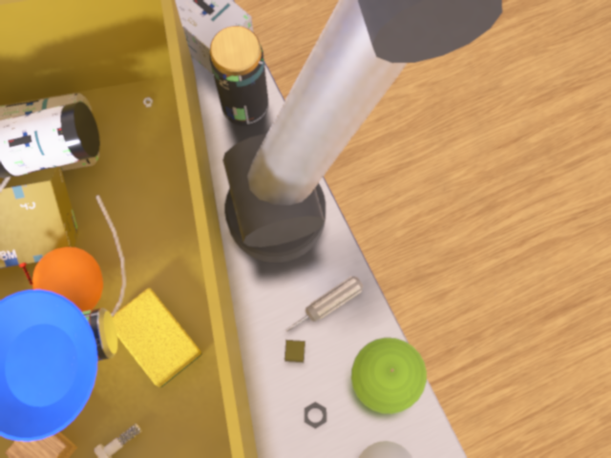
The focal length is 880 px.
The picture puts pixel (218, 323) at a depth of 80.3 cm.
The estimated depth of the jar at (240, 74) from the camera is 95.8 cm.
From the camera's viewpoint, the closer of pixel (252, 2) and the sponge at (155, 338) is the sponge at (155, 338).
The estimated distance from pixel (5, 23) to the plate at (43, 364) is 36.2 cm.
Looking through the camera, the plate at (43, 364) is about 86.7 cm away.
